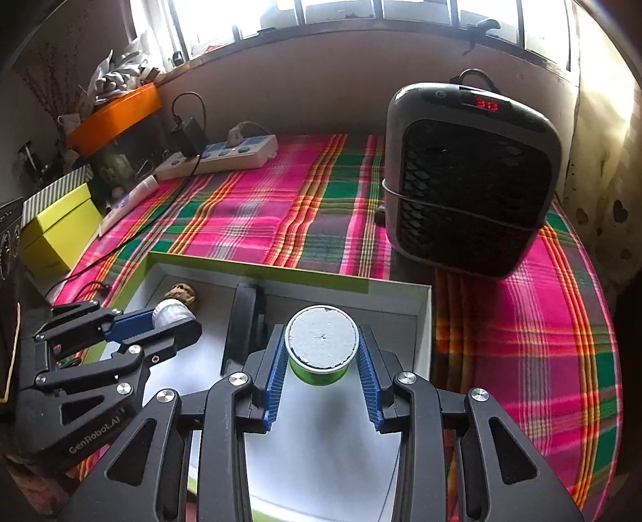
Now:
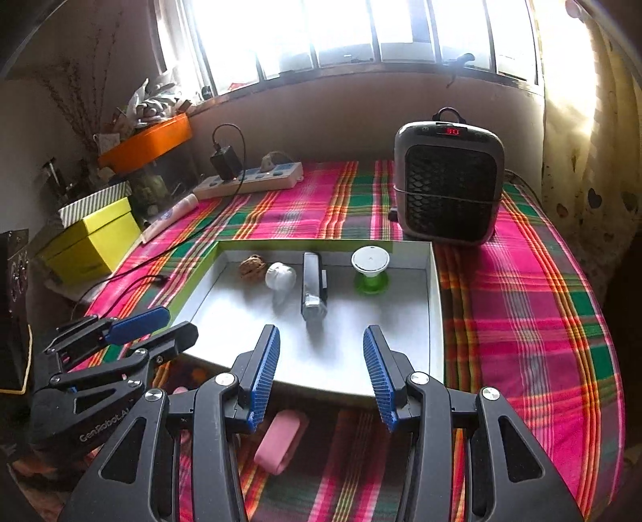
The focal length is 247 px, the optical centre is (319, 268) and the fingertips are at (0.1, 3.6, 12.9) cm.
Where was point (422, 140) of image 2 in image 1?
[434, 113]
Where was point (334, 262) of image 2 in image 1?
[282, 293]
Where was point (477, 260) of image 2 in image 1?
[493, 303]
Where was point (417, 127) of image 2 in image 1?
[427, 91]
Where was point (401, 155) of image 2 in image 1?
[396, 135]
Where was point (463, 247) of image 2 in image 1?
[476, 280]
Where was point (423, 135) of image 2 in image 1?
[437, 104]
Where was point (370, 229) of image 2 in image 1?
[346, 238]
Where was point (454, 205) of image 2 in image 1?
[472, 223]
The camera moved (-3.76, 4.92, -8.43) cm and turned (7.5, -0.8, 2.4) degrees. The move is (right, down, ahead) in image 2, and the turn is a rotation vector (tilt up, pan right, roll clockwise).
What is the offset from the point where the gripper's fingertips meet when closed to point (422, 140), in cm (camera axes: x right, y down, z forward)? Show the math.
In image 1: (434, 113)
Lens distortion: too large to triangulate
Estimated depth ≈ 19.4 cm
Right of the camera ≈ 9.7 cm
Down from the camera ≈ -12.0 cm
From the fingertips = (right, down, depth) - fingertips = (9.7, -12.0, 19.4) - (0.1, 3.6, 12.9) = (9.6, -15.6, 6.5) cm
Between the fingers? no
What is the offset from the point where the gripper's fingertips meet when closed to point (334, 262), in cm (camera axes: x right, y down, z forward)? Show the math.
In image 1: (282, 293)
Lens distortion: small
Corrected for the turn = (282, 293) rotated by (-7.5, 0.8, -2.4) degrees = (287, 328)
Disparity in y = 328 - 262 = 66 px
Pixels from centre = 328 - 268 = 60 px
Depth = (focal length × move down - pixels from centre × move ahead) / disparity = (247 × 4.92 - 60 × (-8.43)) / 66 = (1215.24 - (-505.8)) / 66 = 1721.04 / 66 = 26.1 cm
Right of the camera = (x - centre x) × depth / focal length = (334 - 319) × 26.1 / 247 = 1.6 cm
Down from the camera = (y - centre y) × depth / focal length = (262 - 268) × 26.1 / 247 = -0.6 cm
From the fingertips = (right, down, depth) - fingertips = (1.6, -0.6, 26.1) - (0.1, 3.6, 12.9) = (1.5, -4.2, 13.2) cm
Between the fingers? no
